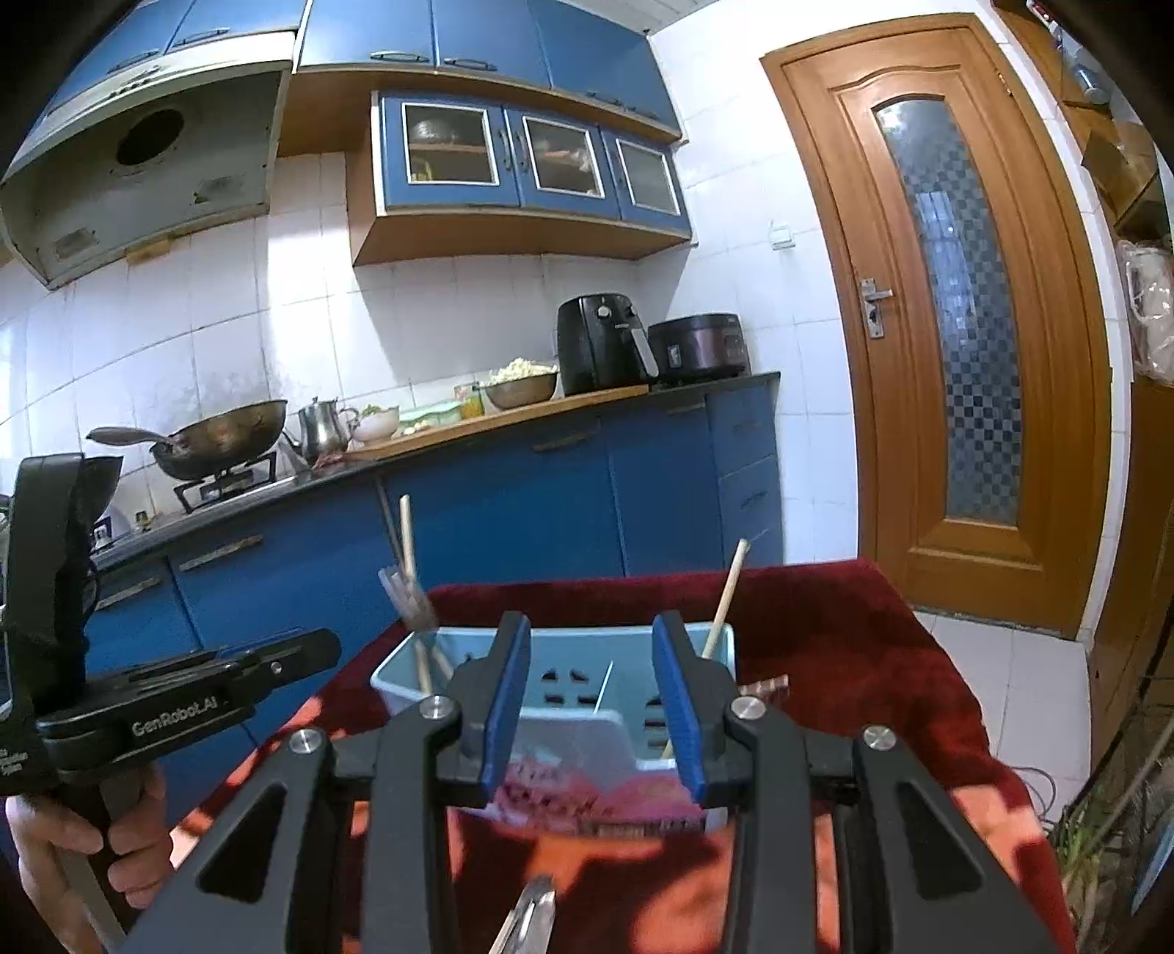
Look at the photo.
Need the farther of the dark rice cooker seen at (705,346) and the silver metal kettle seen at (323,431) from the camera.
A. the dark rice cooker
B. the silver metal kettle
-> A
